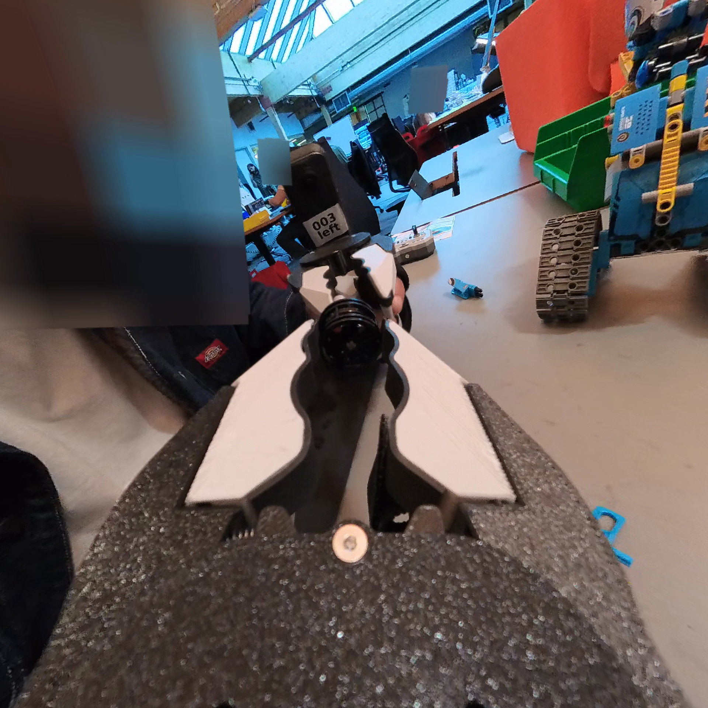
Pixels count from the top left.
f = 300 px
Could you estimate how far the black wheel at pixel (x=350, y=344) is from the camera? Report lengths in m. Answer: 0.139
Let me know the depth of point (x=497, y=494). Report lengths in m. Answer: 0.063
Between the black wheel at pixel (x=350, y=344) and the tracked blue model at pixel (x=632, y=214), how far is it? Report lengths in m. Answer: 0.246
the depth at the tracked blue model at pixel (x=632, y=214)? Report lengths in m. Answer: 0.221
